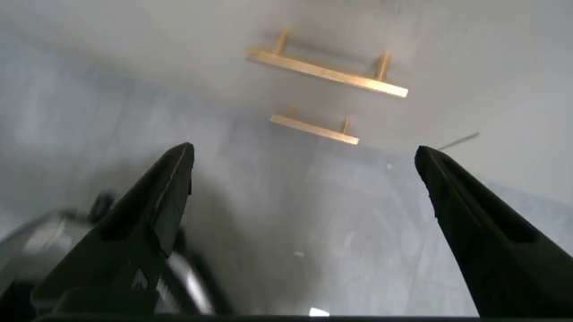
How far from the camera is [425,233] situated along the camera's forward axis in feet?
2.15

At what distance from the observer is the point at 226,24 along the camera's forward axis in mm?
249

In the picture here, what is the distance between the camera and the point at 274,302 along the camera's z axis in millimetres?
653

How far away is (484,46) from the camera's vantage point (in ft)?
0.61

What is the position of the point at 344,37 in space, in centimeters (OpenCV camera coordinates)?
(4.4, -9.1, 21.7)

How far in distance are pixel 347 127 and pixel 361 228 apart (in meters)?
0.32

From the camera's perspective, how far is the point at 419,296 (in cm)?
62.6

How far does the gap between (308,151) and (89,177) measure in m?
0.53

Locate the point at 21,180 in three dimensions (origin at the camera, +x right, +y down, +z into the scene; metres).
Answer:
(-0.645, 0.048, 0.718)

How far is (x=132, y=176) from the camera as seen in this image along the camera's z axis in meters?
0.70

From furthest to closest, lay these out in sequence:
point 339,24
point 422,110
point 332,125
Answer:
point 332,125
point 422,110
point 339,24

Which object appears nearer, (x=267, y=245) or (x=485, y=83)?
(x=485, y=83)

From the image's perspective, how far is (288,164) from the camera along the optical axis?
681 millimetres

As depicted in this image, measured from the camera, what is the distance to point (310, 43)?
9.34 inches

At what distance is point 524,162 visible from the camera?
14.13 inches

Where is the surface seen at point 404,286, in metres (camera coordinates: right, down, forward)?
(0.258, 0.273, 0.635)

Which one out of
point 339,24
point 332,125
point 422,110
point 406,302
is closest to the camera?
point 339,24

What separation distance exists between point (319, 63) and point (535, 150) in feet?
0.85

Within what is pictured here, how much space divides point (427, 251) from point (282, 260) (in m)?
0.32

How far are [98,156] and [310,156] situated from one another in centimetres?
51.1

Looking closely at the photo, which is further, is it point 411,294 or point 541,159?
point 411,294

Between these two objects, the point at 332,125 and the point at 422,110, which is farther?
the point at 332,125

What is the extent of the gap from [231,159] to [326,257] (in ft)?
1.01
